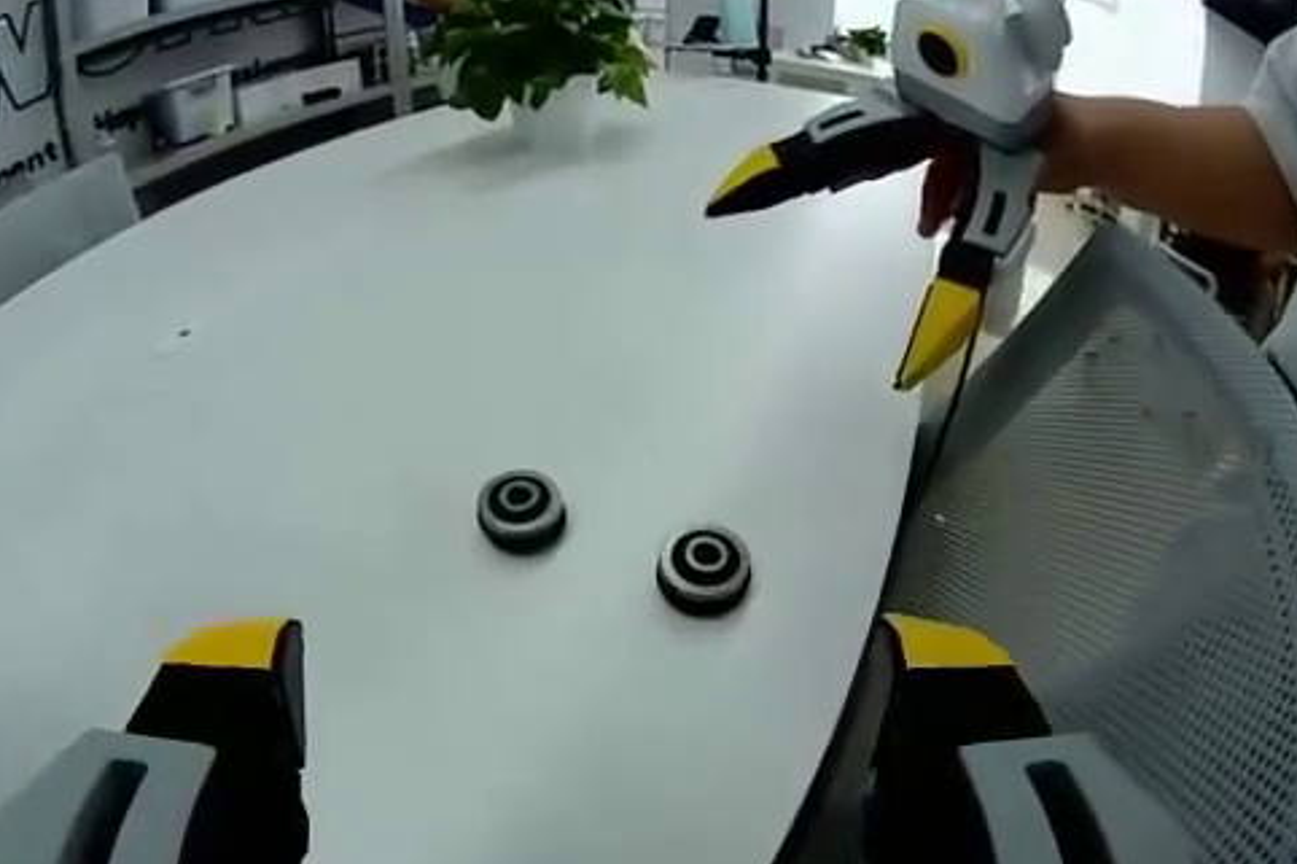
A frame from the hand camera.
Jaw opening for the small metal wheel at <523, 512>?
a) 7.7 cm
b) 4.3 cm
b
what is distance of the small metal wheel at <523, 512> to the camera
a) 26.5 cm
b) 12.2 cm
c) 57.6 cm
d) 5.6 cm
a
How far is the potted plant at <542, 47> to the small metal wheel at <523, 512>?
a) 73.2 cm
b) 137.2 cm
a
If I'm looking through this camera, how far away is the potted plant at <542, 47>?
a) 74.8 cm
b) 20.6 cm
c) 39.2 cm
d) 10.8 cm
a
